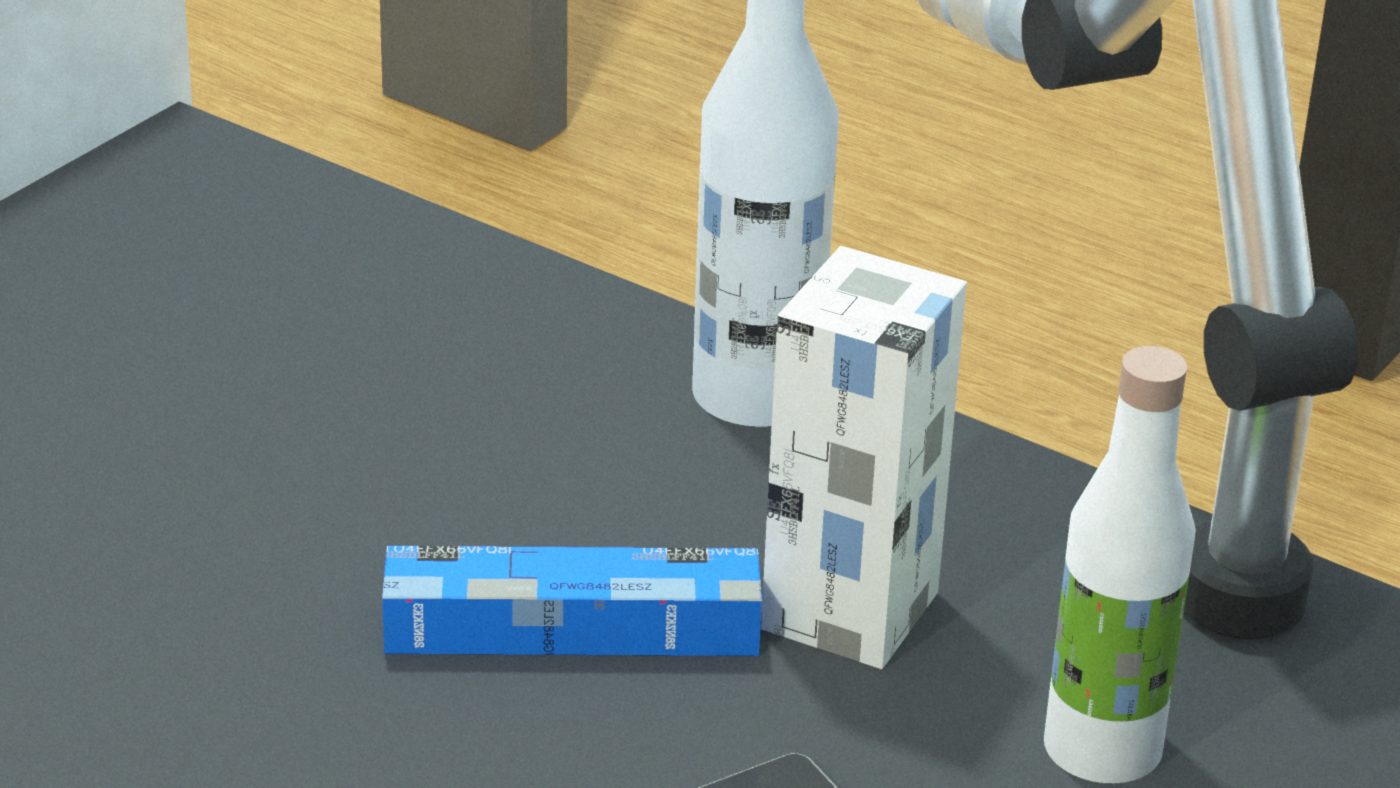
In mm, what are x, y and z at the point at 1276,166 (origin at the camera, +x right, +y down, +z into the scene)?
(288, -114, 1556)

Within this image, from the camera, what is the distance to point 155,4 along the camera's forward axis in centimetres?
204.4

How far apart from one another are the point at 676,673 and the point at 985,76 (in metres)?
2.053

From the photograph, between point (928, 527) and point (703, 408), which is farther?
point (703, 408)

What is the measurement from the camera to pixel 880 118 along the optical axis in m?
3.482

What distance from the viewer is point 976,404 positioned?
3.016 m

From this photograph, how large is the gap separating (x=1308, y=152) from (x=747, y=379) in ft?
4.413

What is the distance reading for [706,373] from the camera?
1.799m

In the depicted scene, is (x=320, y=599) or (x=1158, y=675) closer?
(x=1158, y=675)

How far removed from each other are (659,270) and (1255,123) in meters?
1.680

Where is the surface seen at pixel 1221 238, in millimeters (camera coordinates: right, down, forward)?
(551, -164, 3289)

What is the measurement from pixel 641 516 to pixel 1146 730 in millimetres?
329

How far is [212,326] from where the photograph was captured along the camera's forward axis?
187.1 centimetres

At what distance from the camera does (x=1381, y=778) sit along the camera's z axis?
1561 mm

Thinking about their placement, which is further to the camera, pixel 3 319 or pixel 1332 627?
pixel 3 319

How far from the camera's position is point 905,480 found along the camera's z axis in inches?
61.56

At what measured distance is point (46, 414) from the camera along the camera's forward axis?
70.43 inches
